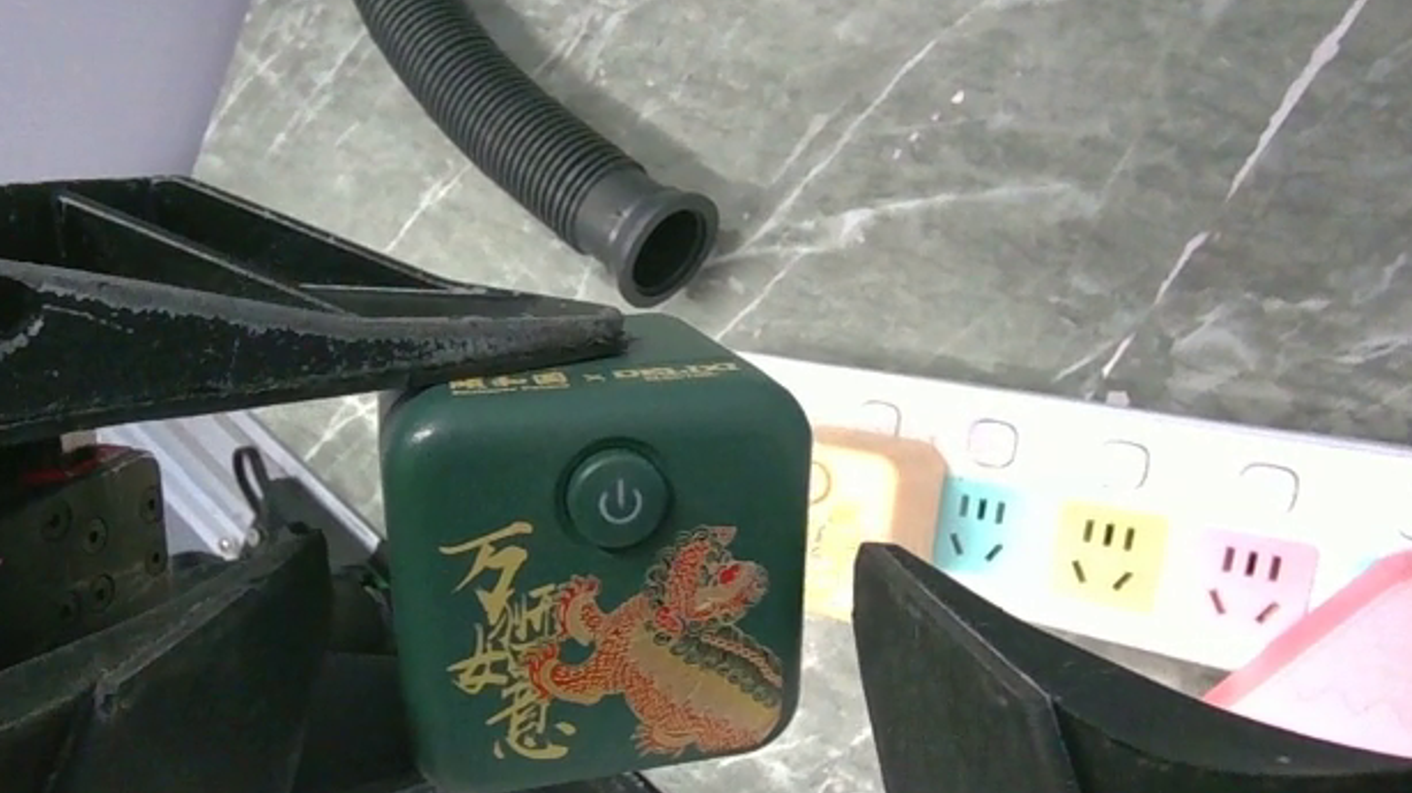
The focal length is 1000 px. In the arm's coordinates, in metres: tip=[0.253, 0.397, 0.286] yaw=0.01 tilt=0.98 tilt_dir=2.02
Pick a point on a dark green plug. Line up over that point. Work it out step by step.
Dark green plug: pixel (592, 481)
Going straight down, the gripper lands at: (595, 561)
Offset right in the picture ≈ 0.014 m
Offset up in the picture ≈ 0.013 m
Picture right, in the arm's axes = (cos(yaw), sin(yaw)) = (cos(0.01), sin(0.01)) = (1.000, 0.010)
Picture up, in the arm's axes = (-sin(yaw), cos(yaw)) = (-0.010, 1.000)
Move = offset right × picture right + offset up × picture up = 0.014 × (1.000, 0.010) + 0.013 × (-0.010, 1.000) = (0.014, 0.013) m
Target = tip + move = (0.253, 0.397) + (0.014, 0.013) = (0.267, 0.410) m
Length of the move = √(0.014² + 0.013²) = 0.019 m
Lined up already (within 0.02 m)? 0.019 < 0.02, so yes
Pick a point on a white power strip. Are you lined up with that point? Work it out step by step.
White power strip: pixel (1208, 499)
Going straight down, the gripper lands at: (595, 561)
Offset right in the picture ≈ 0.069 m
Offset up in the picture ≈ -0.006 m, after correcting for the viewing angle (in raw pixels, the point is above the landing spot)
Picture right, in the arm's axes = (cos(yaw), sin(yaw)) = (cos(0.01), sin(0.01)) = (1.000, 0.010)
Picture up, in the arm's axes = (-sin(yaw), cos(yaw)) = (-0.010, 1.000)
Move = offset right × picture right + offset up × picture up = 0.069 × (1.000, 0.010) + (-0.006) × (-0.010, 1.000) = (0.069, -0.005) m
Target = tip + move = (0.253, 0.397) + (0.069, -0.005) = (0.322, 0.392) m
Length of the move = √(0.069² + (-0.005)²) = 0.069 m
Lined up (within 0.02 m)? 0.069 ≥ 0.02, so no
